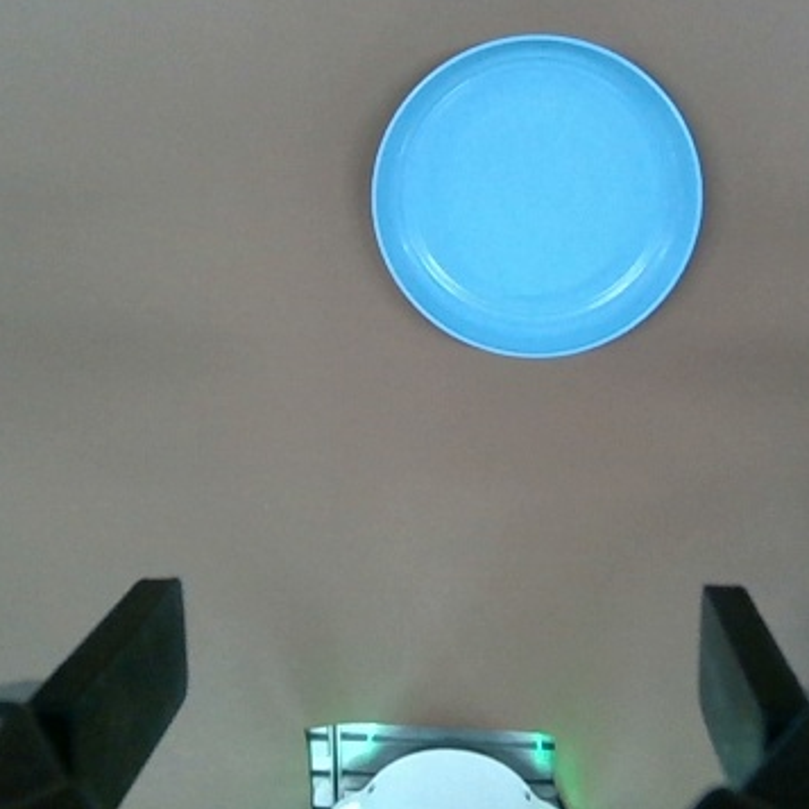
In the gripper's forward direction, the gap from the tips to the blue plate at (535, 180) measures 39 centimeters.
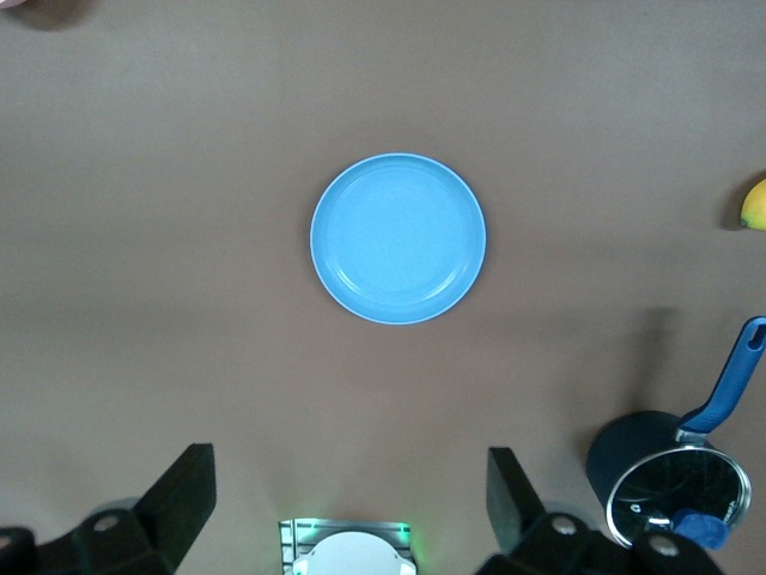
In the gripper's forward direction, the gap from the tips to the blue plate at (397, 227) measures 38 centimeters.
